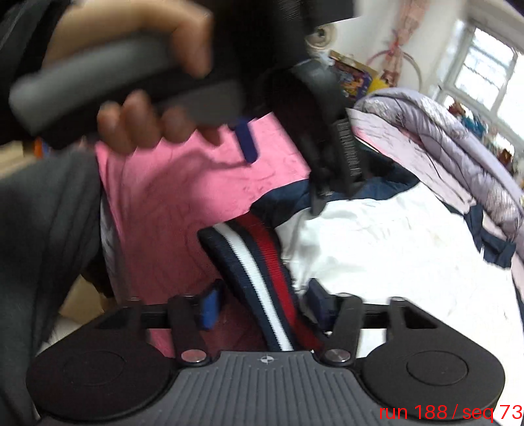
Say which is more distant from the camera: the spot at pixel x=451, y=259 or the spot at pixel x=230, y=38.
spot at pixel x=451, y=259
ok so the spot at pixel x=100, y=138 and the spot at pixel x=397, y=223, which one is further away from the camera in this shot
spot at pixel x=397, y=223
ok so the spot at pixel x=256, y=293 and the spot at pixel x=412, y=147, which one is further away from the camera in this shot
spot at pixel x=412, y=147
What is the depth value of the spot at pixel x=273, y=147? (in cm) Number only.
33.3
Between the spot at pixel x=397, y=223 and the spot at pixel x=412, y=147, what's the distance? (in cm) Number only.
77.4
